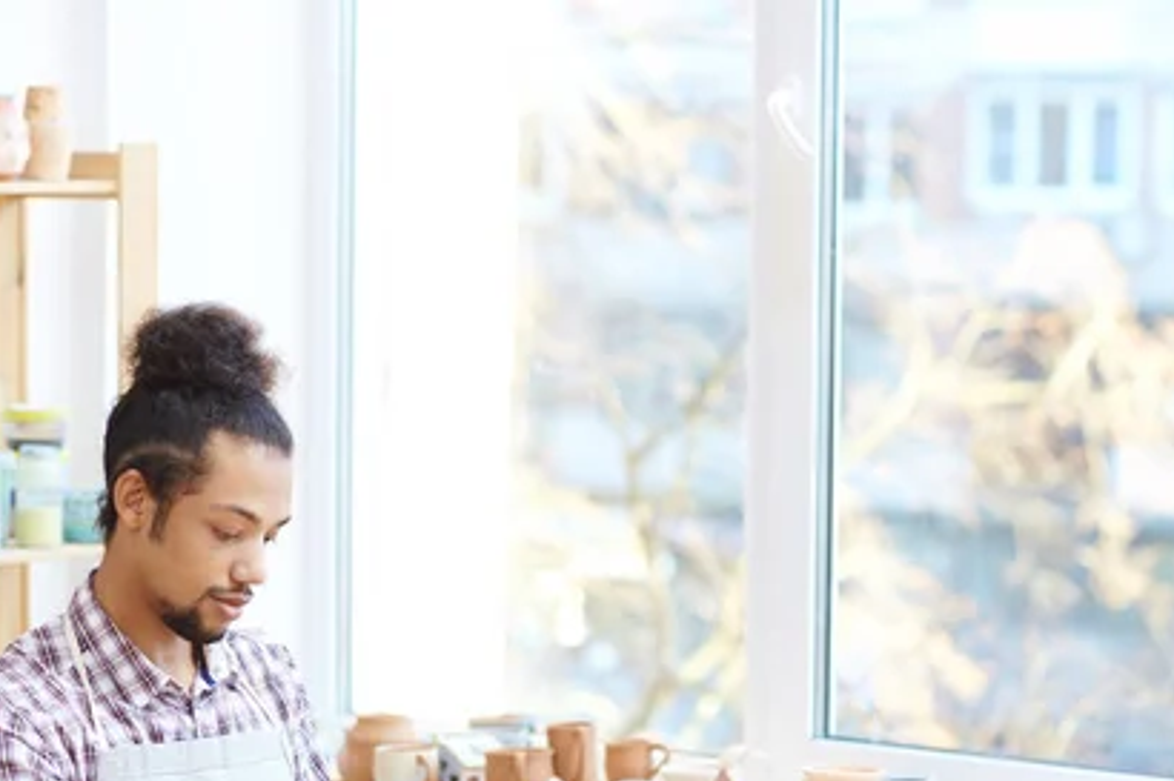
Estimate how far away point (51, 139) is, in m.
6.142
